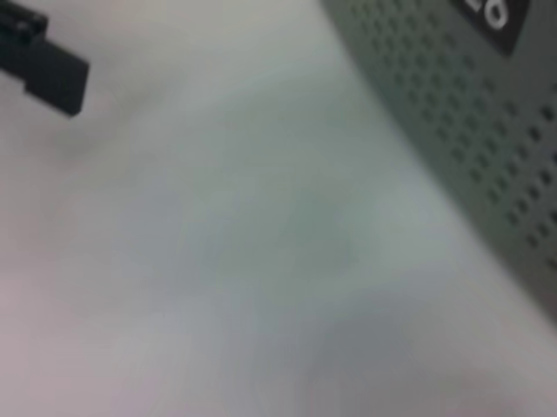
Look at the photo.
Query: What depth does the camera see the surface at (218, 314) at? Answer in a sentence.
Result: I'd say 22.4 centimeters.
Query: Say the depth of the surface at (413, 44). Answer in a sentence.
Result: It's about 19.5 centimeters away.
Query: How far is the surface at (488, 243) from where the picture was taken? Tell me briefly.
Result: Somewhere near 22.4 centimeters.
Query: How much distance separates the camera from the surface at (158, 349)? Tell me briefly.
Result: Somewhere near 22.0 centimeters.
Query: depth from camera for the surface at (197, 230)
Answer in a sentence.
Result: It's roughly 24.1 centimeters from the lens.
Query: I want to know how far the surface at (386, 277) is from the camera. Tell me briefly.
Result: 22.5 centimeters.
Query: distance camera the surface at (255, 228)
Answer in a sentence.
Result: The surface at (255, 228) sits about 23.9 centimeters away.
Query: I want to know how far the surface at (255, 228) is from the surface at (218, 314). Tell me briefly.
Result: 4.2 centimeters or so.
